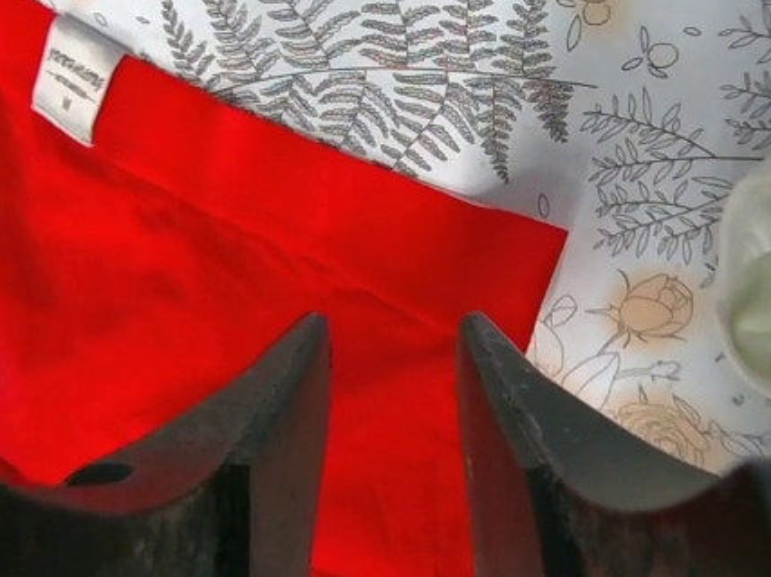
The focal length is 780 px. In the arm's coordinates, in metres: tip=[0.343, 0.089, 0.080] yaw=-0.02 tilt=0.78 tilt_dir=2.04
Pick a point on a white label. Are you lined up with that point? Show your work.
White label: at (76, 74)
Where the gripper would land if it went straight down: (506, 249)
Offset right in the picture ≈ -0.152 m
Offset up in the picture ≈ 0.047 m
Picture right, in the arm's axes = (cos(yaw), sin(yaw)) = (cos(-0.02), sin(-0.02)) = (1.000, -0.020)
Picture up, in the arm's axes = (-sin(yaw), cos(yaw)) = (0.020, 1.000)
Move = offset right × picture right + offset up × picture up = -0.152 × (1.000, -0.020) + 0.047 × (0.020, 1.000) = (-0.151, 0.050) m
New position = tip + move = (0.343, 0.089) + (-0.151, 0.050) = (0.192, 0.139) m
Length of the move = √((-0.151)² + 0.050²) = 0.159 m
Lined up (within 0.02 m)? 0.159 ≥ 0.02, so no
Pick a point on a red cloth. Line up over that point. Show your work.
Red cloth: at (129, 244)
Where the gripper would land if it went straight down: (506, 249)
Offset right in the picture ≈ -0.133 m
Offset up in the picture ≈ -0.010 m
Picture right, in the arm's axes = (cos(yaw), sin(yaw)) = (cos(-0.02), sin(-0.02)) = (1.000, -0.020)
Picture up, in the arm's axes = (-sin(yaw), cos(yaw)) = (0.020, 1.000)
Move = offset right × picture right + offset up × picture up = -0.133 × (1.000, -0.020) + (-0.010) × (0.020, 1.000) = (-0.133, -0.007) m
New position = tip + move = (0.343, 0.089) + (-0.133, -0.007) = (0.210, 0.082) m
Length of the move = √((-0.133)² + (-0.007)²) = 0.133 m
Lined up to begin with (within 0.02 m)? 0.133 ≥ 0.02, so no
